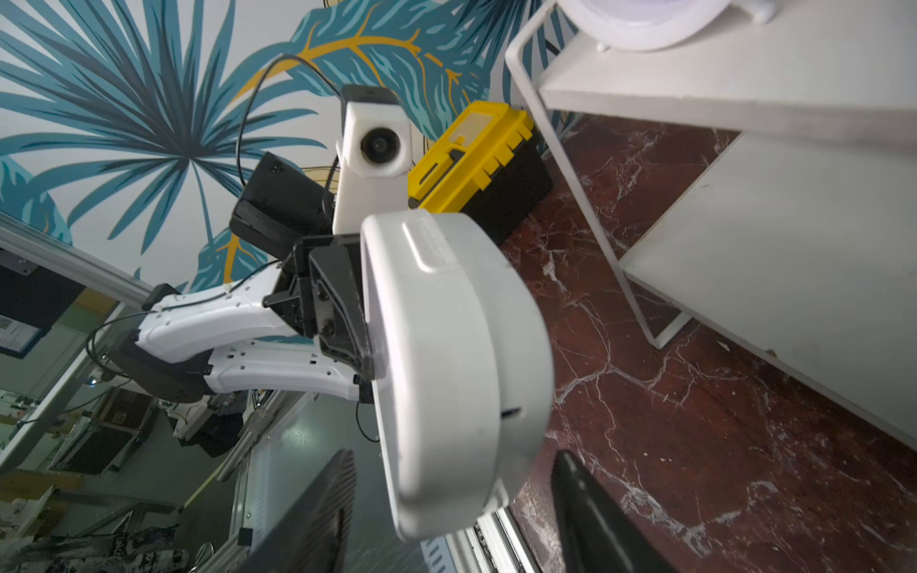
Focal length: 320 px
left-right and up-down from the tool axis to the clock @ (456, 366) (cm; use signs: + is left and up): [+0, +4]
